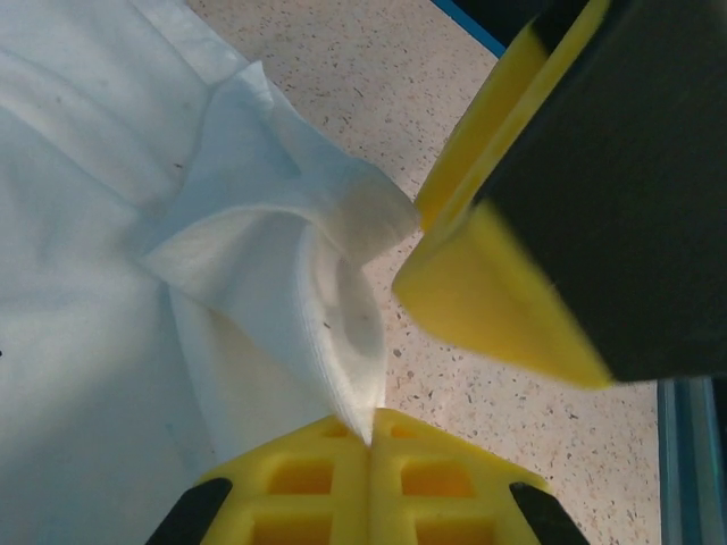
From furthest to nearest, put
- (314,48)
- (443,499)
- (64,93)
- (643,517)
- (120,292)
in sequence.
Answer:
(314,48) → (643,517) → (64,93) → (120,292) → (443,499)

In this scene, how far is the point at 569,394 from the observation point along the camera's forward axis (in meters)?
0.22

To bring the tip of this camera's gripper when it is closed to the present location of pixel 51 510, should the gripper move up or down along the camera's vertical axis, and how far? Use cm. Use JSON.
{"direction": "down", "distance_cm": 2.6}

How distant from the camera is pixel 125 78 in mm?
189

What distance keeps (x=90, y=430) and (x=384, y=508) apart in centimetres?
10.3

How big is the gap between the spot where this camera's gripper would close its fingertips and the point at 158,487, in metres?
0.07

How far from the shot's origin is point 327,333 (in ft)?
0.31

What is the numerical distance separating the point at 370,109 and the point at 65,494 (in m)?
0.23

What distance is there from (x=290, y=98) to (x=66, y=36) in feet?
0.33

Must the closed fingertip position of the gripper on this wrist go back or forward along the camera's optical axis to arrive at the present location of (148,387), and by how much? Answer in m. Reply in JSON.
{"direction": "forward", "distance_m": 0.041}

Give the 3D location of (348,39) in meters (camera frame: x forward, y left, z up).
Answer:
(0.298, 0.010, 0.158)

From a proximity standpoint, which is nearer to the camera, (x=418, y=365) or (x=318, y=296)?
(x=318, y=296)

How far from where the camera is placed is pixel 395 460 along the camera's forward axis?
7.0cm

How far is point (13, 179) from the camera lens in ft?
0.47

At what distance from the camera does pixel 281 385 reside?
138 mm

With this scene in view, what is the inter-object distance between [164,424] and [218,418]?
0.053 ft

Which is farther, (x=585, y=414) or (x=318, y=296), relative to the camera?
(x=585, y=414)

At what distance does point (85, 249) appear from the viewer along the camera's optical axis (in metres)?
0.14

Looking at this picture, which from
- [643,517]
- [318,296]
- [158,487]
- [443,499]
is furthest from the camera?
[643,517]

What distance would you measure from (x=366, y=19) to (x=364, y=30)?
17 mm

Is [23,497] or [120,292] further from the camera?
[120,292]

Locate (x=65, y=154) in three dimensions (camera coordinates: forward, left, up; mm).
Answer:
(156, 106, 42)

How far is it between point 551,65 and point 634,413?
0.23 metres

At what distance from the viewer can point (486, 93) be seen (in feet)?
0.41

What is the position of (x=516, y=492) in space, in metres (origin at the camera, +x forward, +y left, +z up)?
(0.061, -0.021, -0.031)

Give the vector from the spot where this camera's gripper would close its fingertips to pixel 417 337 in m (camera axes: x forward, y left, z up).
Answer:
(0.102, -0.022, 0.005)

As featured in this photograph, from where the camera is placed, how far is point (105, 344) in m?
0.14
